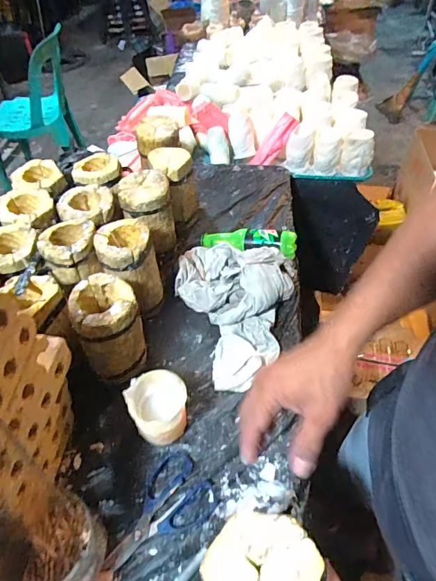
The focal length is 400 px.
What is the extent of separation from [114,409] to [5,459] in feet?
0.792

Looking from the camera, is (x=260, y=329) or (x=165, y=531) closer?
(x=165, y=531)

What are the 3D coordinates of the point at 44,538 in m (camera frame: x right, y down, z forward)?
(-0.195, 0.278, 0.449)

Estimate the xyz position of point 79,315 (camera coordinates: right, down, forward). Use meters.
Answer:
(-0.178, 0.032, 0.508)

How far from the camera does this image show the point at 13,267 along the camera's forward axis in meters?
0.595

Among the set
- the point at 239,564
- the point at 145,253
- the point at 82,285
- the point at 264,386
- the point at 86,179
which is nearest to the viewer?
the point at 239,564

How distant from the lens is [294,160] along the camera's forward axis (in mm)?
984

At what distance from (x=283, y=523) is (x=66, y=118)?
1.957 m

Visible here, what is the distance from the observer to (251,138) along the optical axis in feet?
3.291

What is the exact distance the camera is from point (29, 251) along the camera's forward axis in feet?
1.993

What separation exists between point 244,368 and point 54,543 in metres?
0.326

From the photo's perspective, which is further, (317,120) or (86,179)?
(317,120)

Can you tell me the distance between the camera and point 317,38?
1398 mm

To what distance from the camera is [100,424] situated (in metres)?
0.588

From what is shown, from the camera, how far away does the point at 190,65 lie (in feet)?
4.614

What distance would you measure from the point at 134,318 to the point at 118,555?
28.6 cm

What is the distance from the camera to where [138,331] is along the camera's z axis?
0.569m

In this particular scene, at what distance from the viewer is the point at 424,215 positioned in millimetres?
419

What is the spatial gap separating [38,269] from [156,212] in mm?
216

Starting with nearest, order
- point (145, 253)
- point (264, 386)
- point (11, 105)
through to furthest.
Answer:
point (264, 386) < point (145, 253) < point (11, 105)

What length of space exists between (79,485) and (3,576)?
0.389ft

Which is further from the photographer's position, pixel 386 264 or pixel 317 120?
pixel 317 120

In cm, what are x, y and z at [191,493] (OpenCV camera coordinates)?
(-3.4, 26.3, 52.1)
